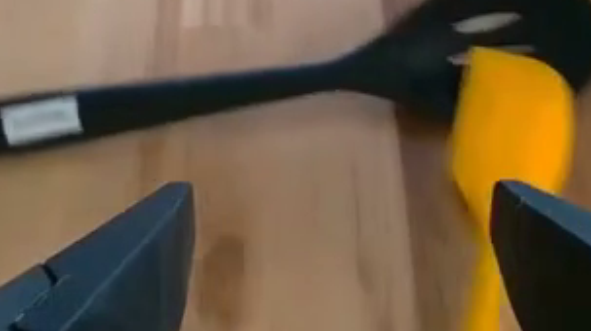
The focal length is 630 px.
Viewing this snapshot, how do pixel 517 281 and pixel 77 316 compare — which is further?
pixel 517 281

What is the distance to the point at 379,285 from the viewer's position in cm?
21.8

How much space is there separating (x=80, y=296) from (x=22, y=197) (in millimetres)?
192

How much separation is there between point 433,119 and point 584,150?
55 millimetres

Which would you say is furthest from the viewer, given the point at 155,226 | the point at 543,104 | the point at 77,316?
the point at 543,104

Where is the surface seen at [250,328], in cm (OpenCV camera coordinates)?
(-1.5, 5.3, 21.6)

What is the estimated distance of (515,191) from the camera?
0.100m

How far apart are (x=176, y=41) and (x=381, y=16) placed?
8.8cm

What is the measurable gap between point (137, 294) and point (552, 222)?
5.6 cm

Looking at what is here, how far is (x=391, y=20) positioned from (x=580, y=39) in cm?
7.4

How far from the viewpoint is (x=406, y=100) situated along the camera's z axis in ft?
0.769

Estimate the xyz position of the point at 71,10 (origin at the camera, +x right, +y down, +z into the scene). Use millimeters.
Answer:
(-101, -70, 278)

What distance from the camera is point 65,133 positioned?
238 mm

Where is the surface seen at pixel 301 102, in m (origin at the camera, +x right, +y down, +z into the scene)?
(0.002, -0.026, 0.250)

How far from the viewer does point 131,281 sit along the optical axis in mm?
76

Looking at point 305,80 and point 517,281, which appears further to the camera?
point 305,80

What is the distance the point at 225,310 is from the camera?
0.219 metres

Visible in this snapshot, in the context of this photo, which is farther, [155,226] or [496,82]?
[496,82]

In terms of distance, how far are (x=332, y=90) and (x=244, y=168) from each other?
44 mm

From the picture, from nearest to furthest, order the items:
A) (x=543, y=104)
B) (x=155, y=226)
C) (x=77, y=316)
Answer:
(x=77, y=316) < (x=155, y=226) < (x=543, y=104)

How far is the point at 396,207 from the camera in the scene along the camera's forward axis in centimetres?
22.9

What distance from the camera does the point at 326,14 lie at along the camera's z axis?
0.879 feet

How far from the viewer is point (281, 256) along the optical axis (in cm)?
22.5
